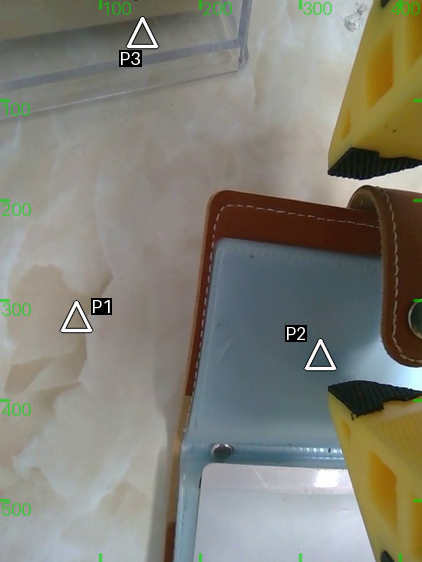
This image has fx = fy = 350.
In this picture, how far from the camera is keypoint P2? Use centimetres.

Around 9.5 cm.

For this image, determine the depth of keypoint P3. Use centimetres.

Around 11.9 cm.

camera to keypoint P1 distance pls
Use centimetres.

Around 10.8 cm.

